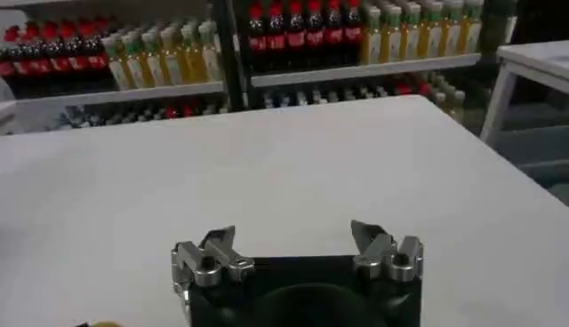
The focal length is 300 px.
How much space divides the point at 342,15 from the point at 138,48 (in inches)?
30.41

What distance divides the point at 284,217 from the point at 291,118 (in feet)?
1.002

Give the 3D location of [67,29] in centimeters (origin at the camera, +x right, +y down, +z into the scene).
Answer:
(-81.8, -51.6, 107.8)

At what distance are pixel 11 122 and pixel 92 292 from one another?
968 mm

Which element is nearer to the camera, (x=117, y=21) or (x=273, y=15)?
(x=273, y=15)

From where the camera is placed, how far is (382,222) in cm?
35.6

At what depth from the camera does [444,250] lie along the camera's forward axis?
1.030 feet

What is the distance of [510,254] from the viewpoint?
30.1 centimetres

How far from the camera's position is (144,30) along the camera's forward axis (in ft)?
3.815

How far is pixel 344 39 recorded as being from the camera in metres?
1.088

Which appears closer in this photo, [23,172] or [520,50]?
[23,172]

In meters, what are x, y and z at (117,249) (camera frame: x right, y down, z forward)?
(-0.206, 0.097, 0.354)

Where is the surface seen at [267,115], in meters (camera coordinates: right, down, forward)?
(-0.046, -0.118, 0.655)

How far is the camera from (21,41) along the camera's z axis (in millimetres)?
1070

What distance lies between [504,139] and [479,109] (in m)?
0.802

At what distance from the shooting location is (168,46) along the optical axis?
109.0cm

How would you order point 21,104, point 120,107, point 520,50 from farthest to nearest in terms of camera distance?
point 120,107, point 21,104, point 520,50

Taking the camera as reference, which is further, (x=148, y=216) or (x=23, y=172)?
(x=23, y=172)

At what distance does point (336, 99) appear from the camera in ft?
4.158

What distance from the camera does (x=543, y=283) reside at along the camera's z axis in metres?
0.273

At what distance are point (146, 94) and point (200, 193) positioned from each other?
89.0 cm

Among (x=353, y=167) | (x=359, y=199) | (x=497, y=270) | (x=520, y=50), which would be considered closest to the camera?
(x=497, y=270)

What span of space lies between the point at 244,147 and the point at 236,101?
0.589m
